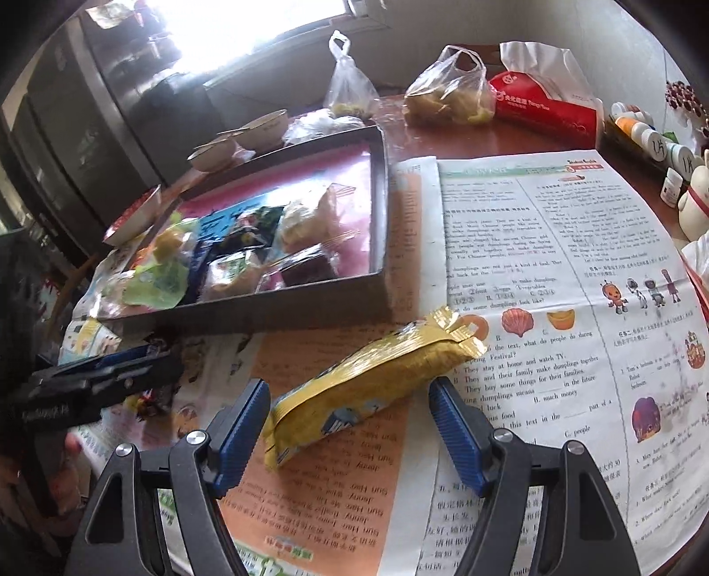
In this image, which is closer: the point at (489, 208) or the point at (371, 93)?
point at (489, 208)
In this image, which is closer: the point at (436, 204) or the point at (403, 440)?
point at (403, 440)
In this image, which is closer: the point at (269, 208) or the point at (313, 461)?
point at (313, 461)
